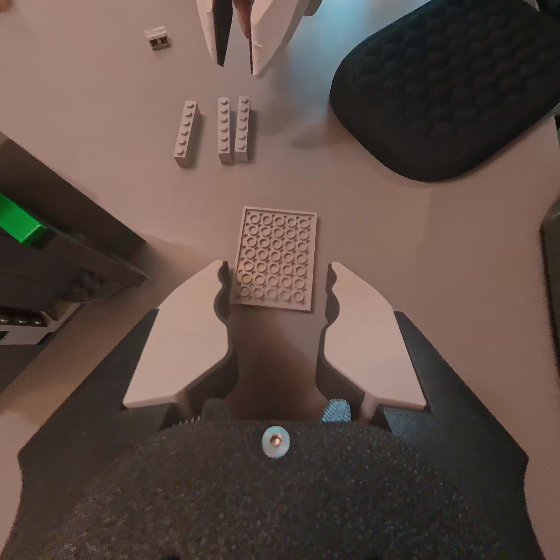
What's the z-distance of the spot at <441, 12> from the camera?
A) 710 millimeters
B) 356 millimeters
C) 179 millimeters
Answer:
C
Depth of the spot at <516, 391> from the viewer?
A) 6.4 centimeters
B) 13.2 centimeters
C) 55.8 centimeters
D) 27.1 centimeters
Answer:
B
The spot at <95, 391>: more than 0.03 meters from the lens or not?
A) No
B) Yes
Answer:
B
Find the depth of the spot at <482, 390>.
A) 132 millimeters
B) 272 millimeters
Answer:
A
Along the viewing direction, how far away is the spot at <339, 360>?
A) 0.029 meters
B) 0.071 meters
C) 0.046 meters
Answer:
B
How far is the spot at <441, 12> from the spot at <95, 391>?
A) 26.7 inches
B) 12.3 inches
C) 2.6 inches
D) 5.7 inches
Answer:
B
